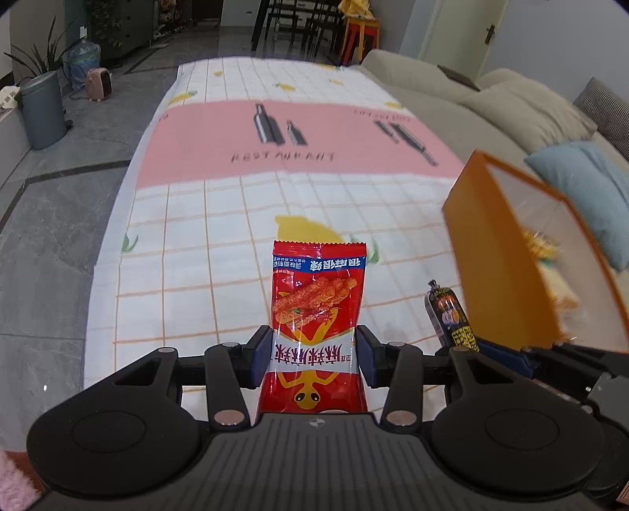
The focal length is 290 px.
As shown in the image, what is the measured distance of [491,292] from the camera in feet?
0.860

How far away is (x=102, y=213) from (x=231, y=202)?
0.758 metres

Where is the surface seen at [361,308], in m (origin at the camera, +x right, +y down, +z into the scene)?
(0.043, 0.045, 0.281)

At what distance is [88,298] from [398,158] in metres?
0.812

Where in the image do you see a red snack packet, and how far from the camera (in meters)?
[317, 311], 0.155 meters

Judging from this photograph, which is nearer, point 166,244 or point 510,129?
point 166,244

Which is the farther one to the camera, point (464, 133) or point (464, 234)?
point (464, 133)

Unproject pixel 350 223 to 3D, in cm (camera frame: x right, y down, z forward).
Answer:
(4.2, -4.7, 35.5)

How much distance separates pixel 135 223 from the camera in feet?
0.963

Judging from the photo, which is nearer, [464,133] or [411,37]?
[464,133]

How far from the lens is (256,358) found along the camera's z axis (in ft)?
0.338

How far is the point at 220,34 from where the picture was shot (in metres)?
3.051

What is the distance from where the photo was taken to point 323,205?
36.7cm

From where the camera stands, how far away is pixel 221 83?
1.996 feet

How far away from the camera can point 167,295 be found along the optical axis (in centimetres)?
24.8

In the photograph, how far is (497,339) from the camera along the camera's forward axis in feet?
0.772

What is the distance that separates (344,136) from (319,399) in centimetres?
48.1

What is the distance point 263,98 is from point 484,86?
3.953ft

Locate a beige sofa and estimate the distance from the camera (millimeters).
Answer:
(491,102), 835 millimeters
